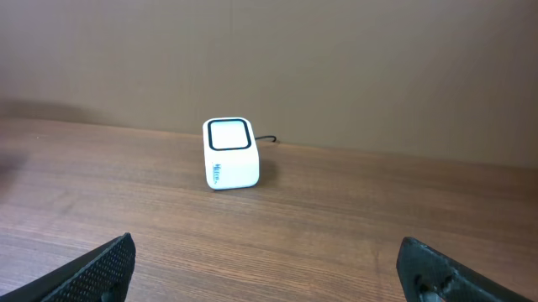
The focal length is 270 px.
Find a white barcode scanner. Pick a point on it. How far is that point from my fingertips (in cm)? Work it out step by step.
Where the fingertips would meet: at (265, 250), depth ≈ 9.5 cm
White barcode scanner: at (230, 150), depth ≈ 46.4 cm
Ahead = object depth − fingertip depth = 46.4 − 9.5 = 36.9 cm
Right of the fingertips ≈ -6.0 cm
Down from the fingertips ≈ -3.4 cm
Straight-line distance = √(ahead² + right² + down²) = √(36.9² + (-6.0)² + (-3.4)²) = 37.5 cm
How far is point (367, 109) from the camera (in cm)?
58.4
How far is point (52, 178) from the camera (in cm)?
48.9
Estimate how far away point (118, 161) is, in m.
0.55
